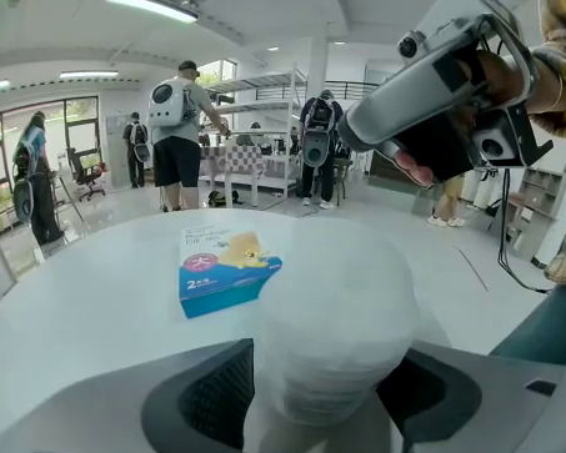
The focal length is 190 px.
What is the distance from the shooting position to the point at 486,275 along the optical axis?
1147 millimetres

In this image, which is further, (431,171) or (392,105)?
(431,171)

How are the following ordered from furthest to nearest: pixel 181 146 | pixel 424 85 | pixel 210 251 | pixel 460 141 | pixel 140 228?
pixel 181 146
pixel 140 228
pixel 210 251
pixel 460 141
pixel 424 85

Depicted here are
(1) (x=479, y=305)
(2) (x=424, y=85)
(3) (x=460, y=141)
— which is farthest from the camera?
(1) (x=479, y=305)

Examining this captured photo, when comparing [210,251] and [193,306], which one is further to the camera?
[210,251]

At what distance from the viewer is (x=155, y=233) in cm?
26.7

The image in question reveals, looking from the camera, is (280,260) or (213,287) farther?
(280,260)

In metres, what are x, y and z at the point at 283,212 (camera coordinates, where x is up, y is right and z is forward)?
(0.172, -0.002, 2.360)

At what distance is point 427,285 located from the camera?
114.0cm

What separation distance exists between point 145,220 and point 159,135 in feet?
5.799

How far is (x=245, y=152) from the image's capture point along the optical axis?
2057 millimetres

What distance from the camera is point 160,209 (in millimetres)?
2419

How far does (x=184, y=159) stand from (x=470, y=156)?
2002mm

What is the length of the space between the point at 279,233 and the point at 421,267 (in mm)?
1651

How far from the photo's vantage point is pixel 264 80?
2722 mm

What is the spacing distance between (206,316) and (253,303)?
3.8cm

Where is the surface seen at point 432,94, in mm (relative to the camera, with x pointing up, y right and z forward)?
(79, 80, 76)

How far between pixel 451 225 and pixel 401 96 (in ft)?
10.627

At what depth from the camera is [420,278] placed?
1211mm

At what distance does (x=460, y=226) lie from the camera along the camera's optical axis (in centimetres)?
221.7

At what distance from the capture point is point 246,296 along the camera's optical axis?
14.8 centimetres

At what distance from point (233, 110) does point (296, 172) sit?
1.619m

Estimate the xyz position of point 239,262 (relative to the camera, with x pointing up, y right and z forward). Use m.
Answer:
(-0.032, -0.040, 0.169)
